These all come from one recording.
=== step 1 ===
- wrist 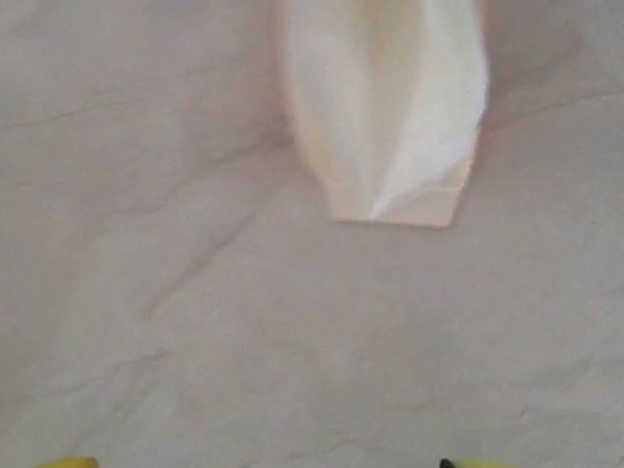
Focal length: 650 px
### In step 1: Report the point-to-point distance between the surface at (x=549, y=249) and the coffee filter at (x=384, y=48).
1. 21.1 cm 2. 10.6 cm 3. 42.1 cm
2

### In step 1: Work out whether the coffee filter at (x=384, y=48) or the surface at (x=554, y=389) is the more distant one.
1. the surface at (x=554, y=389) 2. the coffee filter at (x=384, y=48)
1

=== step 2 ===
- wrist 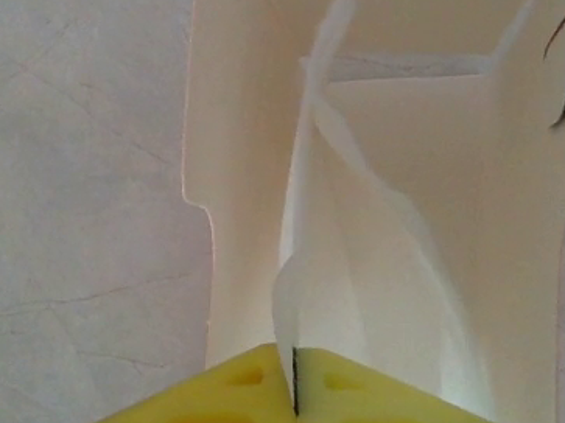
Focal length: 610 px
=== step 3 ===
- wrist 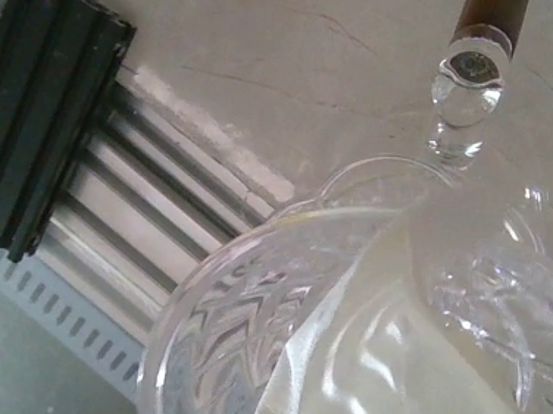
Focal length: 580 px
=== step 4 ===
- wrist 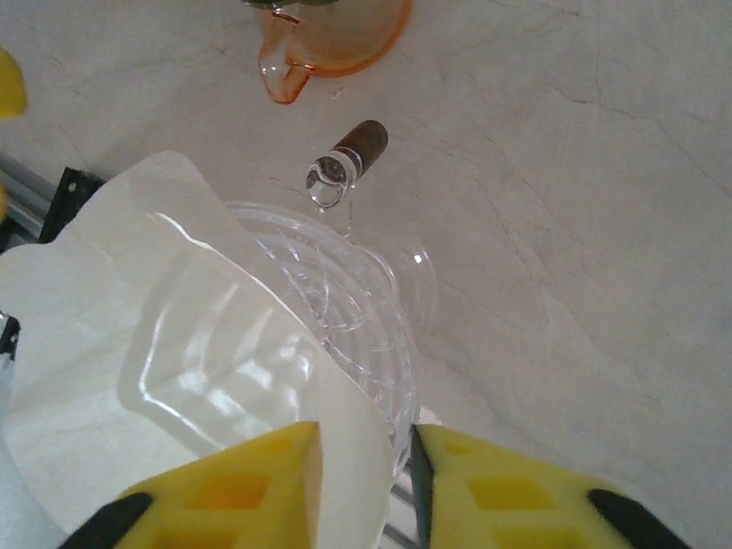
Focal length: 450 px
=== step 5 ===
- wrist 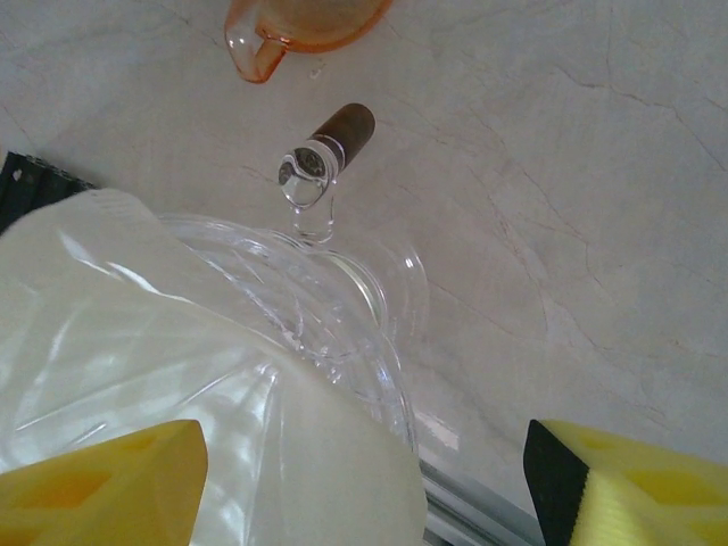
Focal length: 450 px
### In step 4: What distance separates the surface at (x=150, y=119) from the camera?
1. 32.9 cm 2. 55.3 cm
1

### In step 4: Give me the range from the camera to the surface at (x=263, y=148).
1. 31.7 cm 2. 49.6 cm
1

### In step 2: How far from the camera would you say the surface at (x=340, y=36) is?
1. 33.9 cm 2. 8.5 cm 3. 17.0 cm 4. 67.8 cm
3

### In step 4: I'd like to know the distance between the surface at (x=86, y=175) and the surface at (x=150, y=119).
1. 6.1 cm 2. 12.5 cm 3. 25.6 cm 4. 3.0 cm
1

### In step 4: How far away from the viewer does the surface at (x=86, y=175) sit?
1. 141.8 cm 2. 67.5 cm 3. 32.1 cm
3

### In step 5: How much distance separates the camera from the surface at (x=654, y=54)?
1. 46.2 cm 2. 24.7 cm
2

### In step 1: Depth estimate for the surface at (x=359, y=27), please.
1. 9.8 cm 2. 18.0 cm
2

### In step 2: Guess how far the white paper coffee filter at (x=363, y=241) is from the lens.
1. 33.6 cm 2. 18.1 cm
2

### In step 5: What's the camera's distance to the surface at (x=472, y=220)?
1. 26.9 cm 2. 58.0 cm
1

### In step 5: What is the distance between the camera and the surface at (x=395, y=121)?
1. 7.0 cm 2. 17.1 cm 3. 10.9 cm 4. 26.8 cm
4

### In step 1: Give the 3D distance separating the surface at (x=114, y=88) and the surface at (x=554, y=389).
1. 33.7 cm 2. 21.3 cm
2

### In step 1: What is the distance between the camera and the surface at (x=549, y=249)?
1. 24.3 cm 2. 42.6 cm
1

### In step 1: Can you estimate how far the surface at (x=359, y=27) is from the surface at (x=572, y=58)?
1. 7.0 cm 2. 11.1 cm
2

